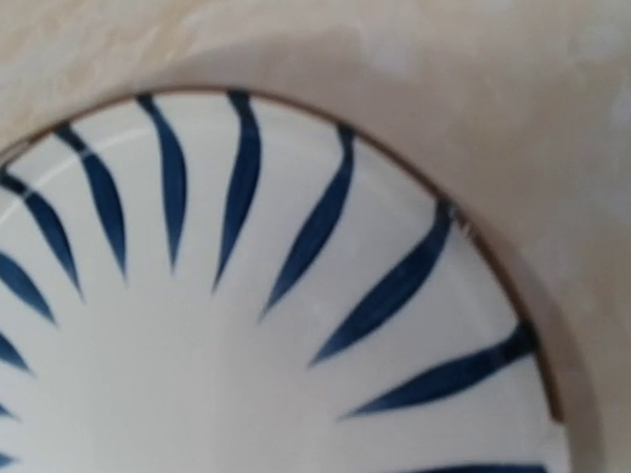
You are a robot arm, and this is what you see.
The 3D distance between the surface at <9, 123> and the surface at <180, 130> comes to 0.099 m.
Between the surface at <9, 123> and the surface at <268, 195>, the more distant from the lens is the surface at <9, 123>.
From the look of it, the surface at <497, 294> is 0.127 m from the camera.
From where the picture was taken, the surface at <506, 450> is about 0.125 m away.
